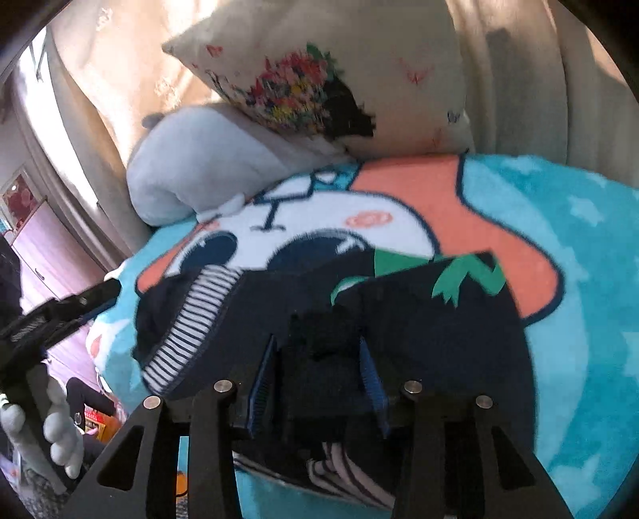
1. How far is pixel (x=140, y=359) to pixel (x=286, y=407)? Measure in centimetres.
15.3 centimetres
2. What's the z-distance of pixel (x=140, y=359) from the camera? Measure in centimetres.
16.3 centimetres
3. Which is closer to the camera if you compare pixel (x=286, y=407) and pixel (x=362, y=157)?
pixel (x=286, y=407)
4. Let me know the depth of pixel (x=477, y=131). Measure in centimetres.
23.2 centimetres
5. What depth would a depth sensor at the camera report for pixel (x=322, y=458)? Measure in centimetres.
8.5 centimetres
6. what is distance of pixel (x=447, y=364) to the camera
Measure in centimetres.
9.5 centimetres
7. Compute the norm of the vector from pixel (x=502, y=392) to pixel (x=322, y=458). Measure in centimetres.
8.7 centimetres
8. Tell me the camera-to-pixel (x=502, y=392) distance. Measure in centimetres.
7.8 centimetres
